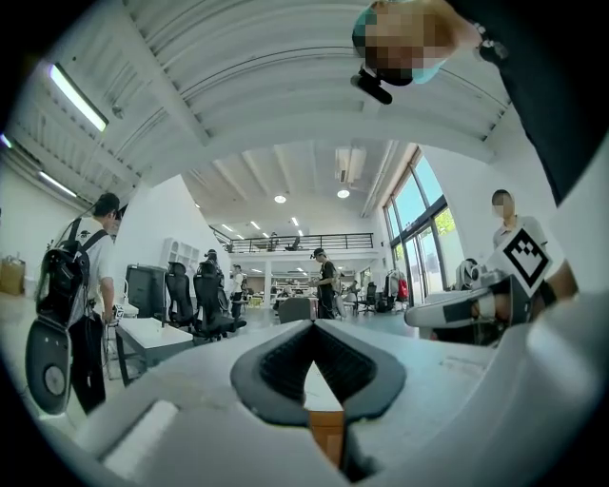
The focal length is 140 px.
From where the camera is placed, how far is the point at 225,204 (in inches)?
278.25

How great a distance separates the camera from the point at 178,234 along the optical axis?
9.079ft

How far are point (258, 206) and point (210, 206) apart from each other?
9.830ft

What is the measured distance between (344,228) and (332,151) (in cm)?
326.7

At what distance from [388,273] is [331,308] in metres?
3.355

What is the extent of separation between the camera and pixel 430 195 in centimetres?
273.0

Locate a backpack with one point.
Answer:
(81, 277)

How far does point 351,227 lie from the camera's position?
628.3 centimetres

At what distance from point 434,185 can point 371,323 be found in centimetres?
364.6

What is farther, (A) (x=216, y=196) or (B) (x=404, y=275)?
(A) (x=216, y=196)

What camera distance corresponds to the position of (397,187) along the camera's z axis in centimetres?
422.1

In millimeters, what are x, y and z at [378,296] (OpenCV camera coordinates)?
(2570, 1812, 4755)

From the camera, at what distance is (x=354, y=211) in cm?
643.2

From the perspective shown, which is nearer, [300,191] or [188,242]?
[188,242]

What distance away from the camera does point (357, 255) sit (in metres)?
5.777

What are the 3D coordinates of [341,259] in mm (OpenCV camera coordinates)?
(1389, 522, 5821)

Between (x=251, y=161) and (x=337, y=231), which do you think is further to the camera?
(x=337, y=231)

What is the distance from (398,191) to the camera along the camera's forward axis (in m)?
4.231
